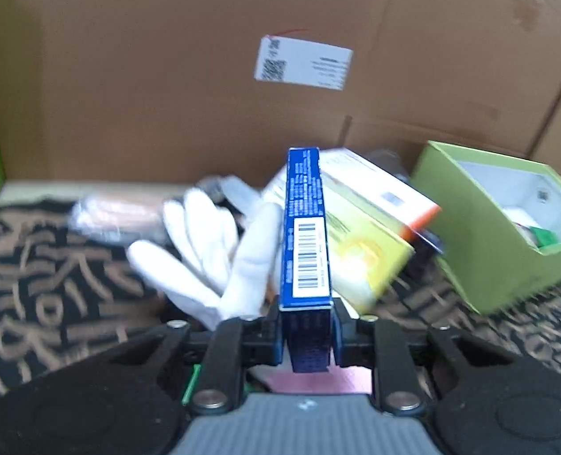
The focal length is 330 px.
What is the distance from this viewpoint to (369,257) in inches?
8.89

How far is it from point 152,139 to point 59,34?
0.439 ft

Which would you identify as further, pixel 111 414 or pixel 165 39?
pixel 165 39

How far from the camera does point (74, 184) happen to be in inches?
11.14

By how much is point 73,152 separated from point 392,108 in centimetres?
31.8

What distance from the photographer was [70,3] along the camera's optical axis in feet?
0.570

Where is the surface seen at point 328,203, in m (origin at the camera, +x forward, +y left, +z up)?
(0.250, -0.036, 0.018)

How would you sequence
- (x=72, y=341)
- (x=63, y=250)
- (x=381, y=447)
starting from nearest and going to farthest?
(x=381, y=447) < (x=72, y=341) < (x=63, y=250)

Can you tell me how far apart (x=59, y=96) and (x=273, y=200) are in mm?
214

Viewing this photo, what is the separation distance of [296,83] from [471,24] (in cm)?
19.9

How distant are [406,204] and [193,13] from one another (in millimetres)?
233

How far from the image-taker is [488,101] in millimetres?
320

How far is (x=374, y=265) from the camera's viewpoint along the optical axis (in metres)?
0.223

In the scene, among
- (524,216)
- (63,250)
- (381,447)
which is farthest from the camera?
(524,216)

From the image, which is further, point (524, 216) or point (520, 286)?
point (524, 216)

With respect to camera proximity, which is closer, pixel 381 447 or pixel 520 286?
pixel 381 447

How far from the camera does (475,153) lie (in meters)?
0.330

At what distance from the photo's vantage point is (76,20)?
7.30 inches

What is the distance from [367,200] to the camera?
0.826 feet

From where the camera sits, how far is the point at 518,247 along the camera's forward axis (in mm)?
214

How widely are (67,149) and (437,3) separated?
1.230ft

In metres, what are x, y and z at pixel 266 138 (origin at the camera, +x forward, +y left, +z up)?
(0.304, 0.014, 0.084)

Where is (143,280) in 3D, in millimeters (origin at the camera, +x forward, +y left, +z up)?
(219, 98, -38)
